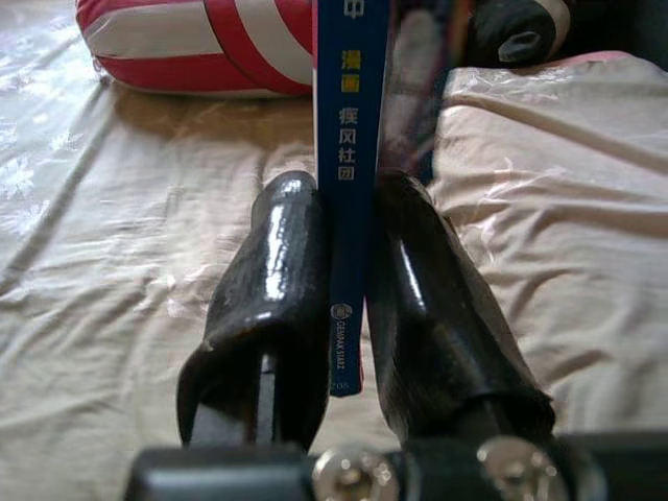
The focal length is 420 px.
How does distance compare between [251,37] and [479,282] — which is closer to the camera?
[479,282]

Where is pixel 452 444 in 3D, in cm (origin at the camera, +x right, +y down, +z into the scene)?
(1.8, 2.9, 6.0)

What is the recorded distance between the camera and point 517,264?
41.4 cm

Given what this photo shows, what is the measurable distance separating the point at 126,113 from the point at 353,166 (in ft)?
2.54

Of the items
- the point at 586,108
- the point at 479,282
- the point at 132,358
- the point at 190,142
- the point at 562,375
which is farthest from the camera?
the point at 190,142

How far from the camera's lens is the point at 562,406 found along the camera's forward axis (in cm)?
34.0

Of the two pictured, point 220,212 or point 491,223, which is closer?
point 491,223

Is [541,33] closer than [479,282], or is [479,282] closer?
[479,282]

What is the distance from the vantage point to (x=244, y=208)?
57.5cm

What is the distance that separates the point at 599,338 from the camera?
0.34 m

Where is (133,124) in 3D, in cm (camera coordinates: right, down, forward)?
(-33.2, -20.4, 70.3)

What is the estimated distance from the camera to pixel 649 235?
1.301 ft

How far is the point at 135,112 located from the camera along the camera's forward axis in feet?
2.39

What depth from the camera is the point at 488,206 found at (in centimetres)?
46.6

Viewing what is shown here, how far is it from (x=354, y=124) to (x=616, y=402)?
34.5 cm

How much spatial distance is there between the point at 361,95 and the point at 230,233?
0.50m

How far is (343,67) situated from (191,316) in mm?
437

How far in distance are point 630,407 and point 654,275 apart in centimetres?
13.1

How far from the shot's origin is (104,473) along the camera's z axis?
0.36 metres

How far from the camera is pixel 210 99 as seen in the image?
29.58 inches

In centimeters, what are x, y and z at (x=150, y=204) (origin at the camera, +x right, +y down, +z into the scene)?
(-24.9, -5.8, 58.1)

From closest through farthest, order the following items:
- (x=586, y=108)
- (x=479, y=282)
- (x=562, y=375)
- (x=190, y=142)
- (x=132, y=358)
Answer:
(x=479, y=282) → (x=562, y=375) → (x=132, y=358) → (x=586, y=108) → (x=190, y=142)

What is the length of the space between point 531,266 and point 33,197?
642 millimetres
